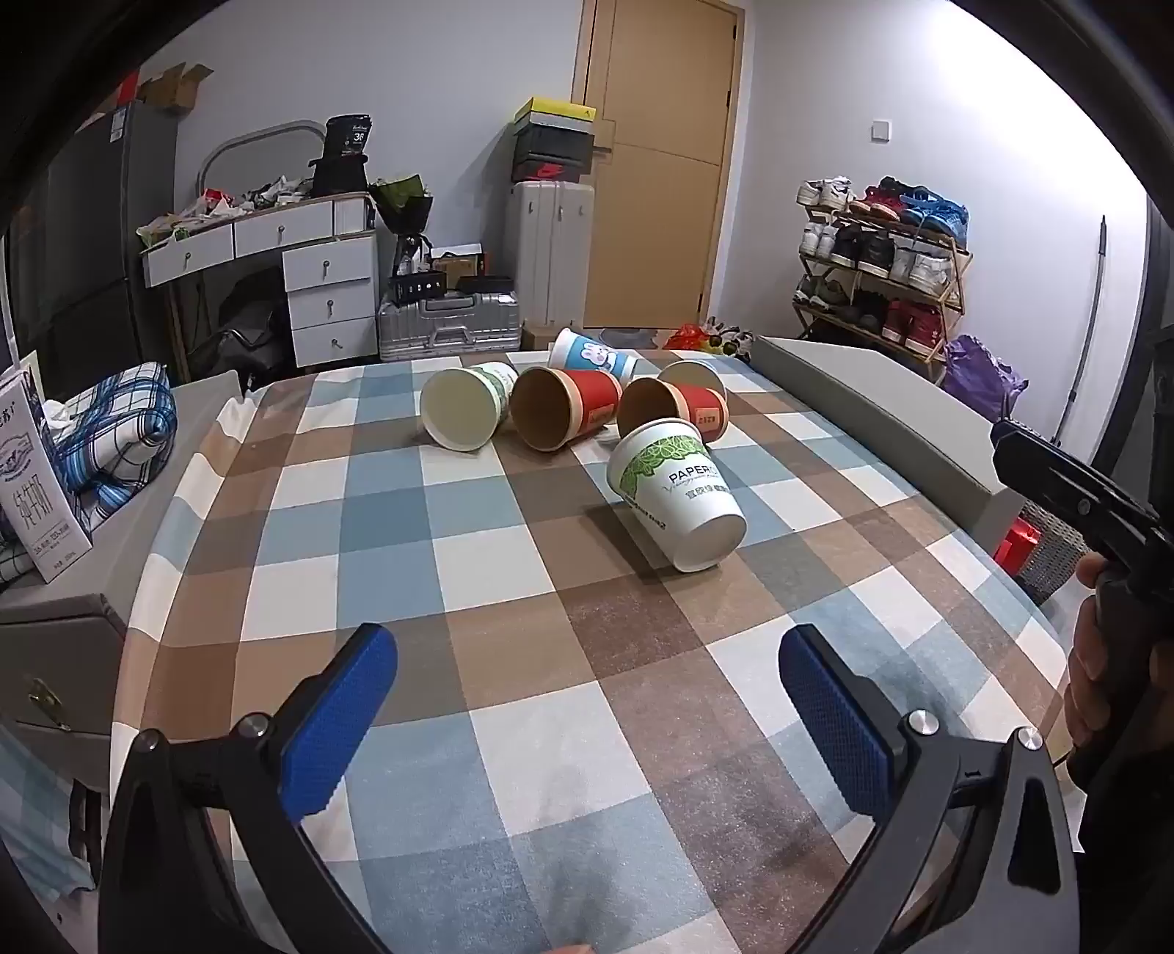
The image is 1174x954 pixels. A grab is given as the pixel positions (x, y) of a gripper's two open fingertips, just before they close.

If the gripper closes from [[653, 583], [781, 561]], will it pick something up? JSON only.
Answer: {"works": false, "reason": "misses"}

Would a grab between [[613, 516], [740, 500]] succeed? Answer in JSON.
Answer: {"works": true}

